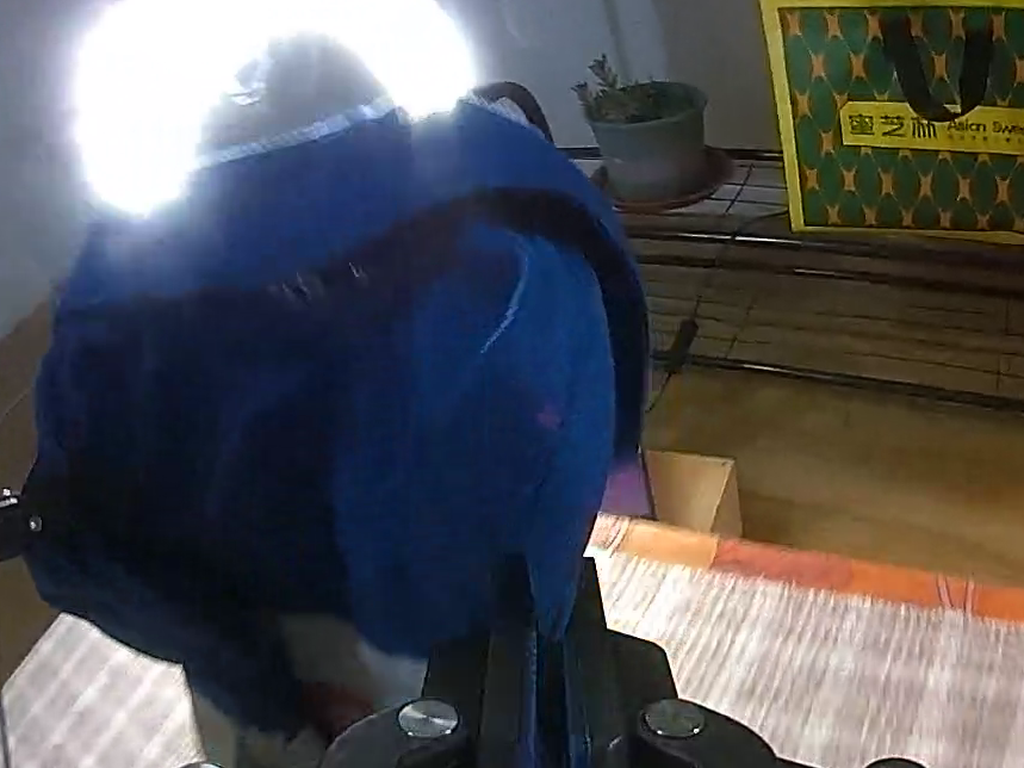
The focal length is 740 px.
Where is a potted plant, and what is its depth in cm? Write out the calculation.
Location: (647, 124)
Opposite edges: (593, 130), (703, 125)
Size in pixels = √((703 − 593)² + (130 − 125)²) = 110 px
Physical size ≈ 13.6 cm
Distance = focal length × physical size ÷ size in pixels = 740 × 13.6 ÷ 110 = 91.5 cm
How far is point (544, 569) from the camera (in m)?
0.108
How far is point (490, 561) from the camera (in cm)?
10.7
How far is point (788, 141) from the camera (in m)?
0.702
